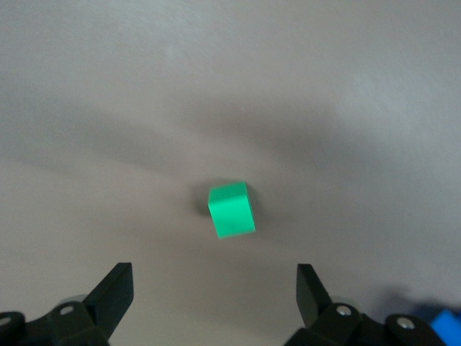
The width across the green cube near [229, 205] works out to 34 millimetres.
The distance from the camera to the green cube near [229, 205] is 230 millimetres.
